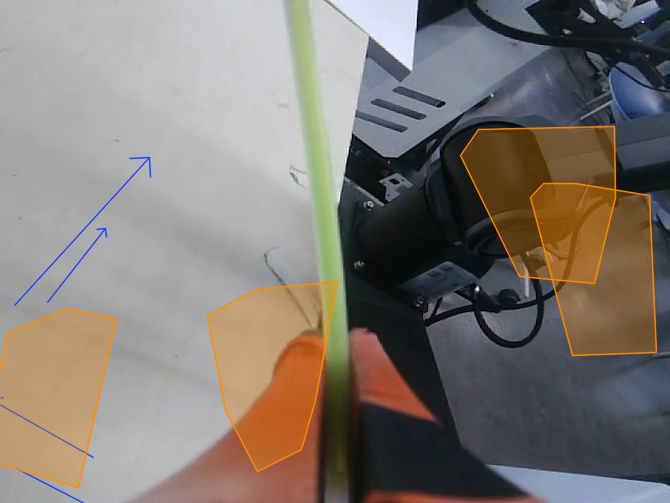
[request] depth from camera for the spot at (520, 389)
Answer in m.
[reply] From the lens, the spot at (520, 389) is about 1.54 metres away.
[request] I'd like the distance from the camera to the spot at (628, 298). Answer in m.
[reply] From the lens, the spot at (628, 298) is about 2.31 metres away.
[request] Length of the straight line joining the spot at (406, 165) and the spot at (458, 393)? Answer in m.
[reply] Taking depth into account, the spot at (406, 165) and the spot at (458, 393) are 0.62 metres apart.
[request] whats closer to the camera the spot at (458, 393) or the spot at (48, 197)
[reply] Between the spot at (458, 393) and the spot at (48, 197), the lens is nearest to the spot at (48, 197).
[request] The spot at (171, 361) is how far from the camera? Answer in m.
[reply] The distance between the lens and the spot at (171, 361) is 0.31 metres.
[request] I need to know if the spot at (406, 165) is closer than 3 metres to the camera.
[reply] Yes
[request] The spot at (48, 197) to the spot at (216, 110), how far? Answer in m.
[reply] Measured point to point, the spot at (48, 197) and the spot at (216, 110) are 0.15 metres apart.
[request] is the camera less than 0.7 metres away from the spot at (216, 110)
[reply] Yes
